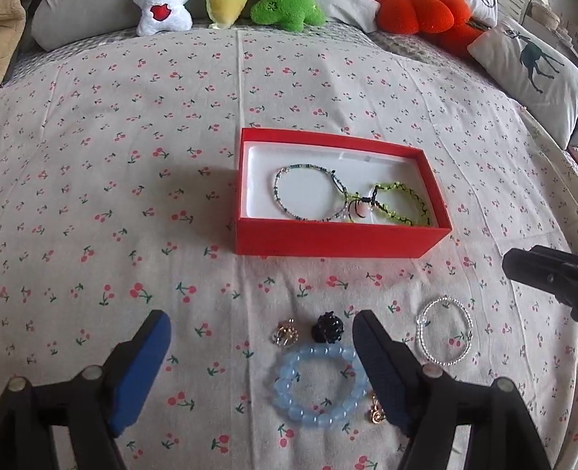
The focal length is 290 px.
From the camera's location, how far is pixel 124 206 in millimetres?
229

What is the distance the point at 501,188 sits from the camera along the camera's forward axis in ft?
1.134

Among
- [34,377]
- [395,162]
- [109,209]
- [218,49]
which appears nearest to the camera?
[34,377]

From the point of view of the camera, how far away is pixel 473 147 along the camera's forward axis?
38.9 centimetres

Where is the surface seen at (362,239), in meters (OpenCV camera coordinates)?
(0.057, 0.003, 0.218)

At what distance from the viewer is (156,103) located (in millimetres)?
308

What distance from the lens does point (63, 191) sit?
229mm

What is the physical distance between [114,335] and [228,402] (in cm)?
9.6

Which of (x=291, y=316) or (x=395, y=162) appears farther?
(x=395, y=162)

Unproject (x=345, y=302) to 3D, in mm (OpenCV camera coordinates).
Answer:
(46, 53, 221)

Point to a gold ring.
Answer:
(285, 331)

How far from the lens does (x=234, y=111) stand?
32.0 cm

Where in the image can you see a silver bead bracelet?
(445,331)

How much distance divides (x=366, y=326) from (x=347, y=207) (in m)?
0.148

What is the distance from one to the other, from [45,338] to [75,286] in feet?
0.175

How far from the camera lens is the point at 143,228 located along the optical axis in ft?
0.720

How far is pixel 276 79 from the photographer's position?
0.348m

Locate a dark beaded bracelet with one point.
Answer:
[309, 193]

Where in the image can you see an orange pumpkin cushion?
(419, 7)

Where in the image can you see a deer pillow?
(536, 65)

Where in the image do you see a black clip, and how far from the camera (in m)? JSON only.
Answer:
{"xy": [328, 329], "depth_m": 0.198}

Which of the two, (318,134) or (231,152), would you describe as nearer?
(318,134)

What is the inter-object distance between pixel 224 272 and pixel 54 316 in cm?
15.1
